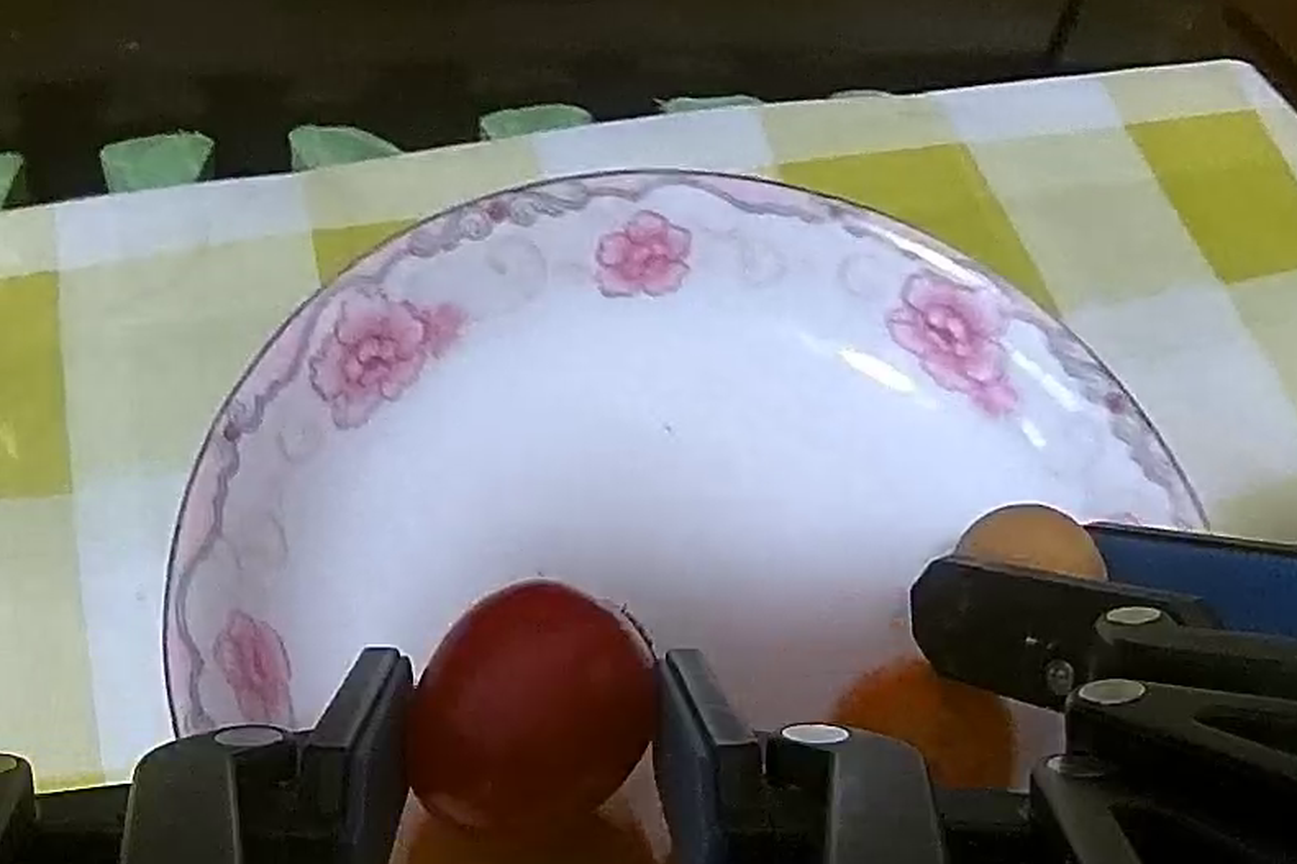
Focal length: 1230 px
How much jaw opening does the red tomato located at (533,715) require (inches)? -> 1.1
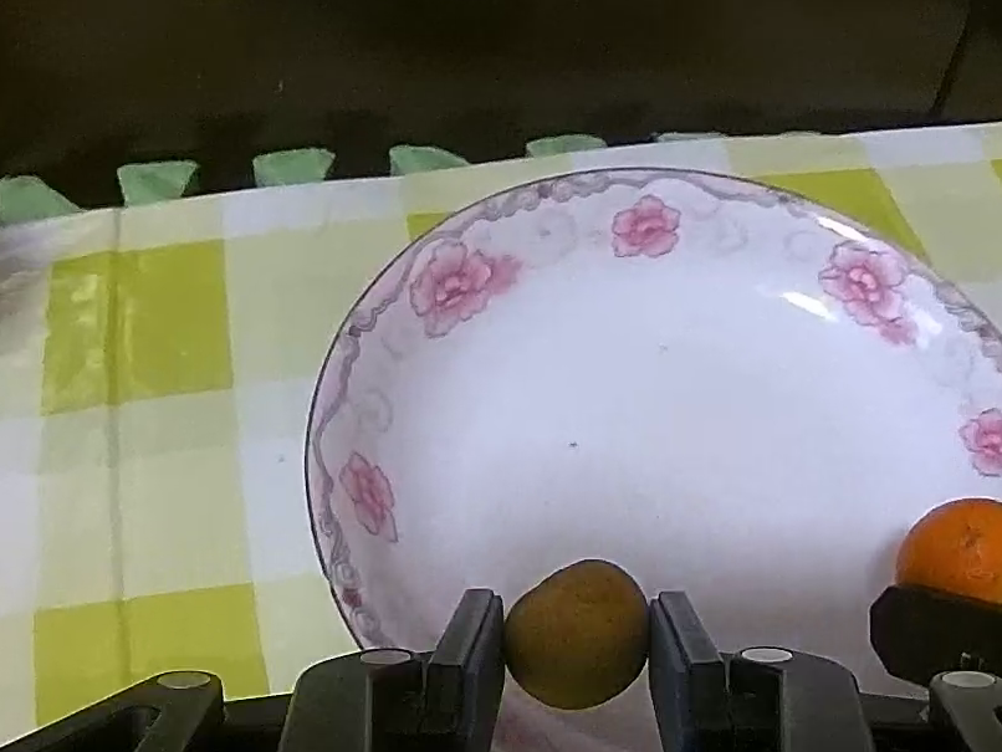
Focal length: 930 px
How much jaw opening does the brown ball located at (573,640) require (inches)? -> 1.0
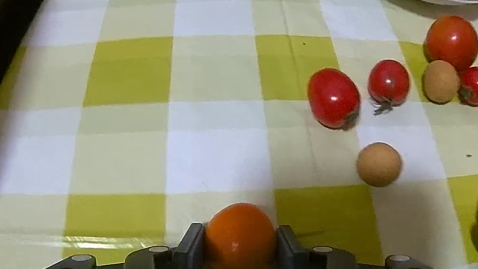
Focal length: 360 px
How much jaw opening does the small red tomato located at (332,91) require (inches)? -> 1.2
